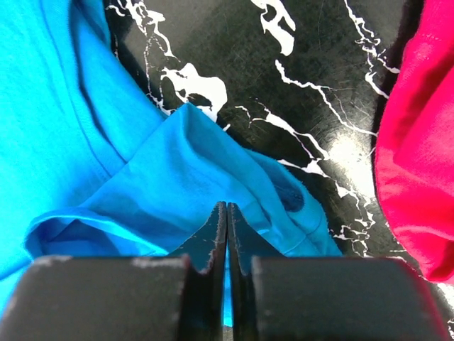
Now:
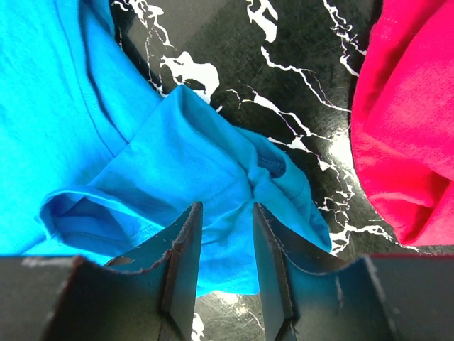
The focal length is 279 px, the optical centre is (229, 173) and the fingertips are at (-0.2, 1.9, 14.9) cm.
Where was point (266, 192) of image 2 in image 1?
[281, 224]
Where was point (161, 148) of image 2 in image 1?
[163, 171]
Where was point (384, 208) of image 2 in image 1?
[409, 242]
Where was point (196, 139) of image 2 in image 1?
[201, 163]
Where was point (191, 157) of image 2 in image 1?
[196, 182]
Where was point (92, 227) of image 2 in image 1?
[85, 251]
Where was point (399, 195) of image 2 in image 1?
[428, 228]
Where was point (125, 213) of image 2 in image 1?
[123, 237]
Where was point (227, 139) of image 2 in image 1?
[236, 162]
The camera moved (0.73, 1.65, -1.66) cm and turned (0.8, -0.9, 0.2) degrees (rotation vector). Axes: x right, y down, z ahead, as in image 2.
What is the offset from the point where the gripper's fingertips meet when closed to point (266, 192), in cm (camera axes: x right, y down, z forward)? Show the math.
In image 1: (281, 224)
Lens distortion: small
Corrected for the turn = (281, 224) rotated by (-0.8, 0.9, -0.2) degrees = (286, 228)
Shift in y = 228 - 192 = 36 px
Pixels from centre = 228 - 173 = 55 px
Depth = (focal length × move down - pixels from centre × move ahead) / shift = (279 × 1.65 - 55 × (-1.66)) / 36 = (460.35 - (-91.3)) / 36 = 551.65 / 36 = 15.3 cm
Right of the camera = (x - centre x) × depth / focal length = (266 - 229) × 15.3 / 279 = 2.0 cm
Down from the camera = (y - centre y) × depth / focal length = (192 - 173) × 15.3 / 279 = 1.0 cm
Offset = (right, down, depth) - fingertips = (2.0, 1.0, 15.3) - (-0.2, 1.9, 14.9) = (2.2, -0.9, 0.4) cm
Between the fingers? maybe
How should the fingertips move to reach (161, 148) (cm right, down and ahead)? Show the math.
In image 1: (163, 171)
Lens distortion: small
Corrected for the turn = (163, 171) rotated by (-0.8, 0.9, -0.2) degrees = (168, 175)
Shift in y = 175 - 148 = 27 px
Pixels from centre = 175 - 173 = 2 px
Depth = (focal length × move down - pixels from centre × move ahead) / shift = (279 × 1.65 - 2 × (-1.66)) / 27 = (460.35 - (-3.32)) / 27 = 463.67 / 27 = 17.2 cm
Right of the camera = (x - centre x) × depth / focal length = (161 - 229) × 17.2 / 279 = -4.2 cm
Down from the camera = (y - centre y) × depth / focal length = (148 - 173) × 17.2 / 279 = -1.5 cm
Offset = (right, down, depth) - fingertips = (-4.2, -1.5, 17.2) - (-0.2, 1.9, 14.9) = (-4.0, -3.4, 2.3) cm
Between the fingers? no
